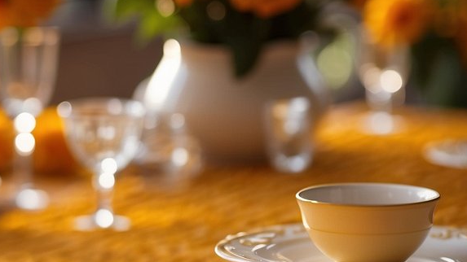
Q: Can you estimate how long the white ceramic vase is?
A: 0.19 metres.
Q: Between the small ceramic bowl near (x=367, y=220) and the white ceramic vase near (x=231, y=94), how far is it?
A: 0.60 metres.
